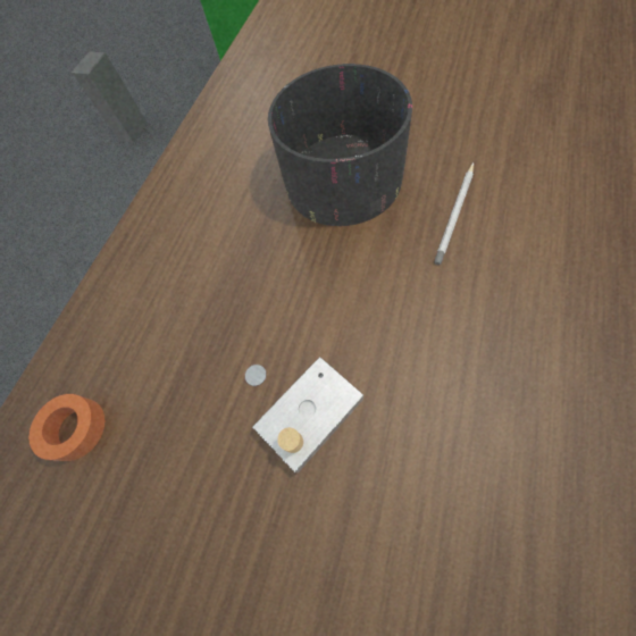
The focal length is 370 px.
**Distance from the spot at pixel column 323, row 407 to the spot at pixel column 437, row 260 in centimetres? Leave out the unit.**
17.9

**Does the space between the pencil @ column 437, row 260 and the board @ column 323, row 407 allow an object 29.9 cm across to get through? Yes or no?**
No

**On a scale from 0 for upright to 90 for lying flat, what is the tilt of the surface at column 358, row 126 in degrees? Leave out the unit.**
2

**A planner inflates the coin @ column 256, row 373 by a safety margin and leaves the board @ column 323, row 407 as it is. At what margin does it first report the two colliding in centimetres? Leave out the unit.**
2.7

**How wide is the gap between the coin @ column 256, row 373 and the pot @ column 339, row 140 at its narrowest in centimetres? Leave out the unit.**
16.8

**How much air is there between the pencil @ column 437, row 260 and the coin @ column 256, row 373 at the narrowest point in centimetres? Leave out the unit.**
19.2

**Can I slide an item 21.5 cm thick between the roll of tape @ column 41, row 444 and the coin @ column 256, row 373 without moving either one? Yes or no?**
No

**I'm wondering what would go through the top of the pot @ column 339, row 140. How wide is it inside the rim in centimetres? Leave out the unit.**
12.8

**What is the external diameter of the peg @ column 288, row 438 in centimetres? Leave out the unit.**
1.7

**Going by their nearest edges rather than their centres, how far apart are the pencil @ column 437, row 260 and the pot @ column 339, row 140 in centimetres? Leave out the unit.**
6.0

